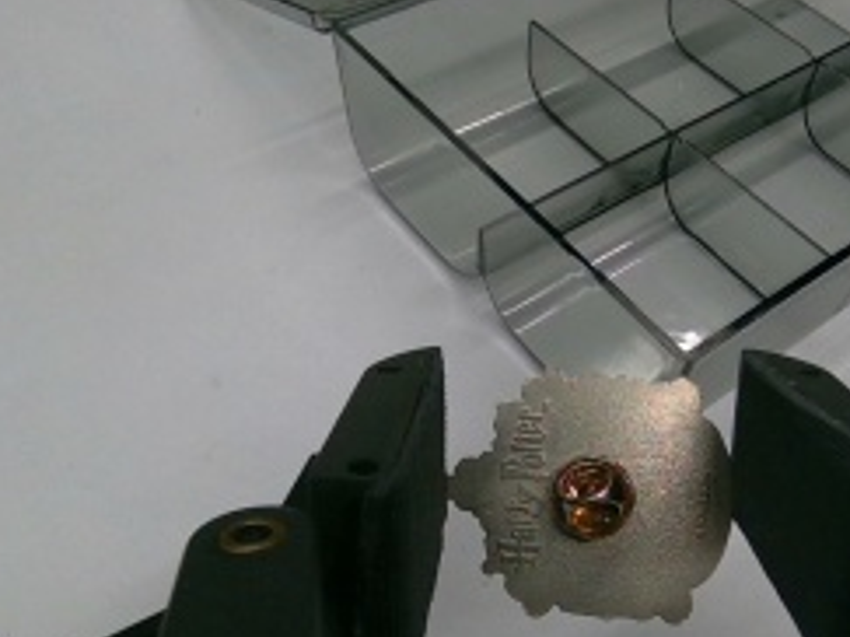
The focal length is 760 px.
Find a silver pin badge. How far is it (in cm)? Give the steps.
Location: (592, 491)
Opposite edges: (452, 490), (728, 504)
Size in the image = sqrt((728 - 452)^2 + (504 - 490)^2) = 276 px
Physical size ≈ 3.7 cm
Depth = focal length * physical size / size in the image = 760 * 3.7 / 276 = 10.2 cm
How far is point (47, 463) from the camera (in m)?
0.165
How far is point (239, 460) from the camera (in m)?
0.168
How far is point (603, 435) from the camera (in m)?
0.102
